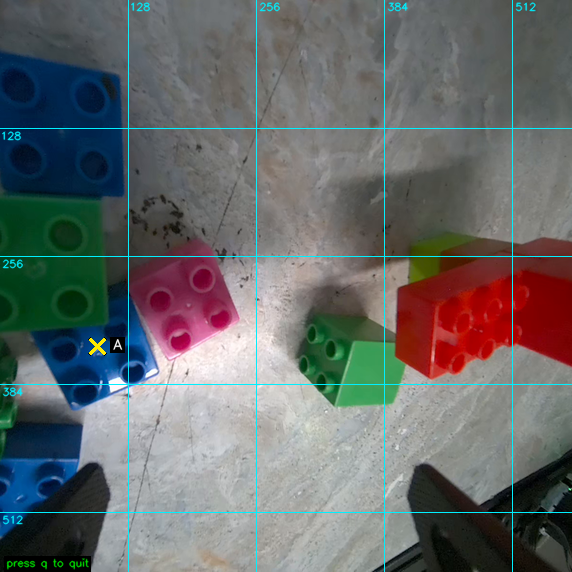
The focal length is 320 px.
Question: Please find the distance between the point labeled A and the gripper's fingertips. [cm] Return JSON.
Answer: {"result_cm": 6.7}

